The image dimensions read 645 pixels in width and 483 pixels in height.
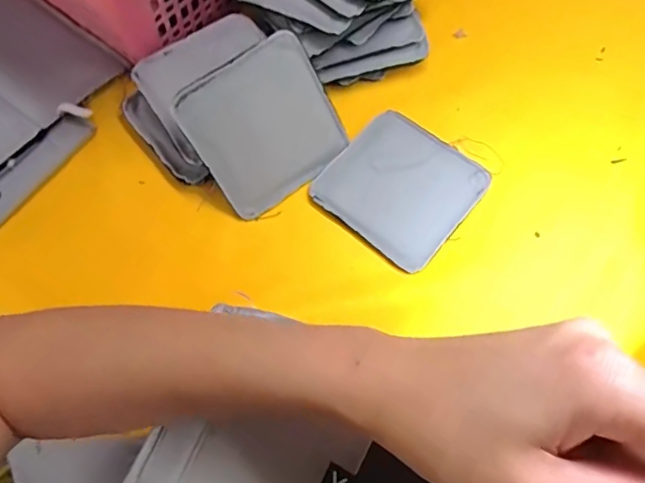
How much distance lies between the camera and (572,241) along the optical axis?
0.45m

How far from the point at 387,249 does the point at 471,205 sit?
3.49 inches

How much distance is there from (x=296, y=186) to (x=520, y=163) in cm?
21.1

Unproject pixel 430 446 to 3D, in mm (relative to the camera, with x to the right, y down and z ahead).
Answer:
(37, 70, 176)

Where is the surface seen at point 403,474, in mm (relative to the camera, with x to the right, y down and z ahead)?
(42, 122, 268)

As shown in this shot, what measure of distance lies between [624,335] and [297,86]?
34.6cm

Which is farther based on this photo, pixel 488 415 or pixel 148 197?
pixel 148 197

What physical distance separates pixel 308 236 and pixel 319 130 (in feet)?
0.33

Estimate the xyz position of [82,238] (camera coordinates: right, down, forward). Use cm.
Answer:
(-22.8, -0.3, 48.9)

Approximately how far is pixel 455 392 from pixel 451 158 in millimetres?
344

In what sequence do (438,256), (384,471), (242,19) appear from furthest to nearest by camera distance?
(242,19) → (438,256) → (384,471)

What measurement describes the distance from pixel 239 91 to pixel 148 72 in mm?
106

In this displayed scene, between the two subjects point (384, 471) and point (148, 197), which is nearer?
point (384, 471)

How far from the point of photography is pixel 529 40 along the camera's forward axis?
546mm

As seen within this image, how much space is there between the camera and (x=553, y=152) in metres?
0.49

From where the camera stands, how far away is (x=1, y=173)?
47.3 centimetres

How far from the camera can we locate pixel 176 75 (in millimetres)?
492

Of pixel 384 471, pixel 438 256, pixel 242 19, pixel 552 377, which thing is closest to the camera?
pixel 552 377

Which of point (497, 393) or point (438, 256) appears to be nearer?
point (497, 393)

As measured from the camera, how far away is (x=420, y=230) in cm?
45.8

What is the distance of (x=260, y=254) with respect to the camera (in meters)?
0.48

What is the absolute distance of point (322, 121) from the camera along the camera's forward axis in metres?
0.48

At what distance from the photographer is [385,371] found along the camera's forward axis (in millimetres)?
191
